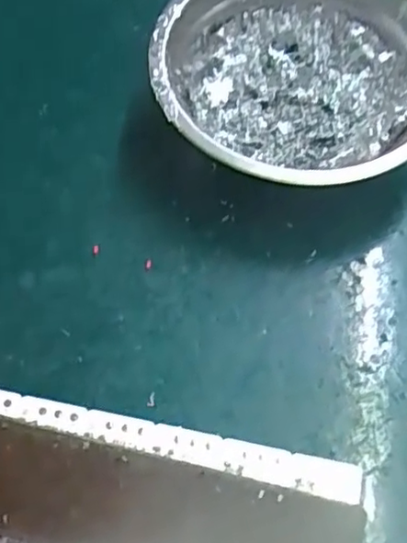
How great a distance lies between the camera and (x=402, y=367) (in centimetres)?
25.2

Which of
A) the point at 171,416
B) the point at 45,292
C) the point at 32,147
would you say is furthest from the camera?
the point at 32,147

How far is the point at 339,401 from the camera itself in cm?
24.5

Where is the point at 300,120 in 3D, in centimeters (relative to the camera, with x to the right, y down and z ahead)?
(4.5, -7.0, 30.2)

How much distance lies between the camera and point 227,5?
313mm

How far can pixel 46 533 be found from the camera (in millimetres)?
206

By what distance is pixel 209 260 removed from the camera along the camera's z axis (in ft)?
0.902

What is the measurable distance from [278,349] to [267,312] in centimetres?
1.7

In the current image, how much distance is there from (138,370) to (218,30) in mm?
167

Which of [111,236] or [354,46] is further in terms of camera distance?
[354,46]

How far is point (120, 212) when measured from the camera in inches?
11.15

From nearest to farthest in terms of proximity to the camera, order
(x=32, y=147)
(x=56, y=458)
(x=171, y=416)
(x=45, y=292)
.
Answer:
(x=56, y=458), (x=171, y=416), (x=45, y=292), (x=32, y=147)

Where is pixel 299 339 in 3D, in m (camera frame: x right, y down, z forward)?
(0.038, 0.027, 0.258)

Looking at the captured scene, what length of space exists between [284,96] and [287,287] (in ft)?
0.318

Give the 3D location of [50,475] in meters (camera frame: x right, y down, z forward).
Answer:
(-0.049, 0.066, 0.210)

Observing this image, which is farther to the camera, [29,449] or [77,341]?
[77,341]

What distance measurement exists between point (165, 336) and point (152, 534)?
79 mm

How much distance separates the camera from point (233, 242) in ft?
0.917

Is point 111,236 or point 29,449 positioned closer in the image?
point 29,449

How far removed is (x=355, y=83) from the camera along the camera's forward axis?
31.1cm

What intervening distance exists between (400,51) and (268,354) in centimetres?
15.6

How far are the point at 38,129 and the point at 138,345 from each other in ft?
0.388

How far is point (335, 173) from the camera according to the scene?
10.02 inches
